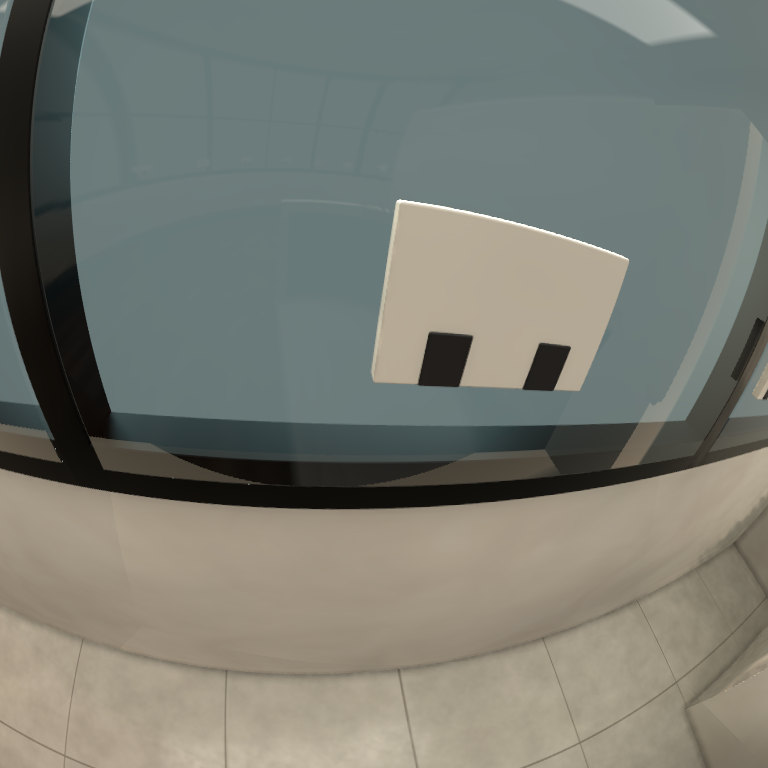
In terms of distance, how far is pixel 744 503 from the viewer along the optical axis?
0.904 m

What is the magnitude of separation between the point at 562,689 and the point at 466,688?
39.8 centimetres

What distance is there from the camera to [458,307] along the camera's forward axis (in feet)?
0.721

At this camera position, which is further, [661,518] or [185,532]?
[661,518]

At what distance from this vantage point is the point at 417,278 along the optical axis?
0.206 metres

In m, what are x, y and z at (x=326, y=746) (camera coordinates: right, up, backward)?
(-0.181, -1.140, -0.701)

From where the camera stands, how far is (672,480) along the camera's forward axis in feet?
1.745

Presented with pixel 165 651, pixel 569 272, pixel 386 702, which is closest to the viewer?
pixel 569 272

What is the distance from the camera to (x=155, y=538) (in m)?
0.397

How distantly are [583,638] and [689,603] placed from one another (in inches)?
30.75

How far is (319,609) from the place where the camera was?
1.848 ft

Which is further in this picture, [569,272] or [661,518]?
[661,518]

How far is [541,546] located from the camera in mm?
544

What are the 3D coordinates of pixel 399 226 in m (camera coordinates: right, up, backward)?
(0.009, 0.088, -0.187)

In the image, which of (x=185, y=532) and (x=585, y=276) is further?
(x=185, y=532)

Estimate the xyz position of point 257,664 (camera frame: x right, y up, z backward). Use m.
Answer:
(-0.387, -0.857, -0.811)

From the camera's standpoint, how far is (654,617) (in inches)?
43.74

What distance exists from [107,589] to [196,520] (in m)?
0.430

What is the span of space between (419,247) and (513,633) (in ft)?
4.007

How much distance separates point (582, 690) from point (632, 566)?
64.2 cm

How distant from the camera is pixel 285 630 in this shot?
623mm

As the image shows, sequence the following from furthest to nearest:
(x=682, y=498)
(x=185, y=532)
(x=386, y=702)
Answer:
(x=386, y=702)
(x=682, y=498)
(x=185, y=532)

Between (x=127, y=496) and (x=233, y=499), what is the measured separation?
0.156 meters
